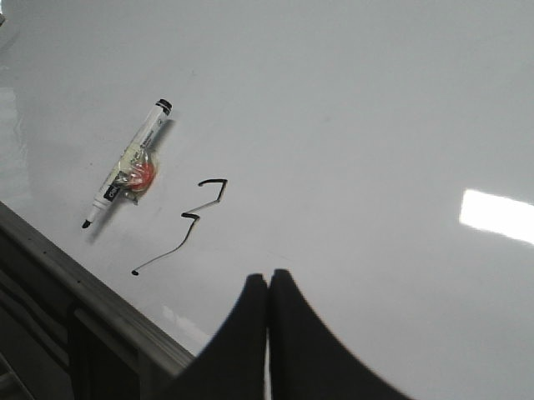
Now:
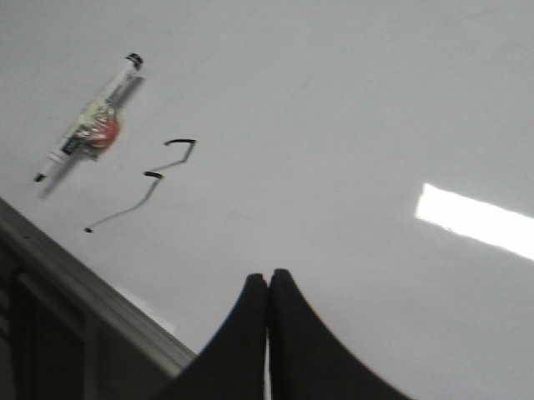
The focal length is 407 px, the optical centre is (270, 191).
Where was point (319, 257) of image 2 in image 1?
[355, 292]
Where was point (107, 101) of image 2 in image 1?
[141, 146]
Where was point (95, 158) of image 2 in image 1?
[135, 202]
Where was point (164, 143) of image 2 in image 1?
[198, 184]
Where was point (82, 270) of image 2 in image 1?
[131, 313]
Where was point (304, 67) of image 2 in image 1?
[325, 100]
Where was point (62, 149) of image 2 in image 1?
[105, 196]
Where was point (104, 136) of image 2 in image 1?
[142, 180]
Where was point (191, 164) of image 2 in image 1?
[224, 203]
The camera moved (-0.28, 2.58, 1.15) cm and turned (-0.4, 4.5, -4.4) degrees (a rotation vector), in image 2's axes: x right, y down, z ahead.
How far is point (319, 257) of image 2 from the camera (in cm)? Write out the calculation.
Match in image 1: (355, 292)
Lens distortion: small
Without the rotation = (355, 292) rotated by (0.4, -4.5, 4.4) degrees = (314, 293)
Parallax in y = 293 - 257 = 36 px
Pixels from centre = 293 - 191 = 102 px
Depth = (focal length * move down - pixels from centre * move ahead) / parallax = (407 * 2.58 - 102 * 1.15) / 36 = (1050.06 - 117.3) / 36 = 932.76 / 36 = 25.9 cm
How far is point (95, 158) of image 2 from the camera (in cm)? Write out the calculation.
Match in image 1: (135, 202)
Lens distortion: small
Without the rotation = (135, 202) rotated by (0.4, -4.5, 4.4) degrees = (98, 187)
Parallax in y = 187 - 158 = 29 px
Pixels from centre = 187 - 191 = -4 px
Depth = (focal length * move down - pixels from centre * move ahead) / parallax = (407 * 2.58 - (-4) * 1.15) / 29 = (1050.06 - (-4.6)) / 29 = 1054.66 / 29 = 36.4 cm
